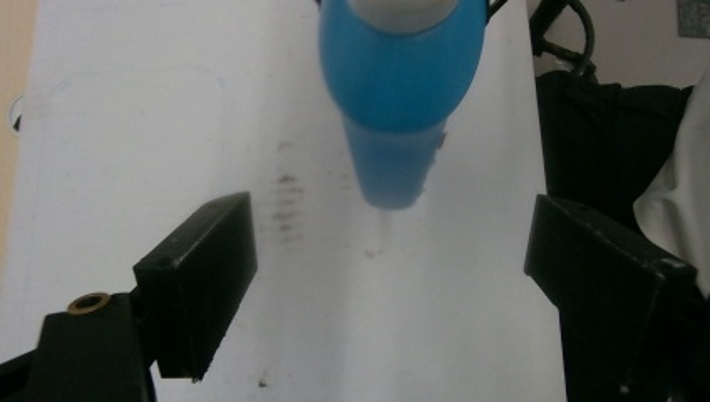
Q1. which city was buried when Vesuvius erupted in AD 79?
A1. Pompeii was buried, along with nearby towns like Herculaneum.

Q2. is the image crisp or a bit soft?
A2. It's a bit soft and grainy, with blurry edges on the blue object.

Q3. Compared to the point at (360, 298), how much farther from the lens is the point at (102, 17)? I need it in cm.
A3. Depth difference is 5.3 centimeters.

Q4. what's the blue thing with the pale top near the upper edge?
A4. It looks like a bottle, partly cut off by the top of the frame.

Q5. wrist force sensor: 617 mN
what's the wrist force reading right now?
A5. 617 mN

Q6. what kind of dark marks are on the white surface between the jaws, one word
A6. Smudges

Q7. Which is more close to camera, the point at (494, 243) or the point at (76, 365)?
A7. It's the point at (76, 365).

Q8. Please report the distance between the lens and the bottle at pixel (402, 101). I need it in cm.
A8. It's roughly 11.0 centimeters from the lens.

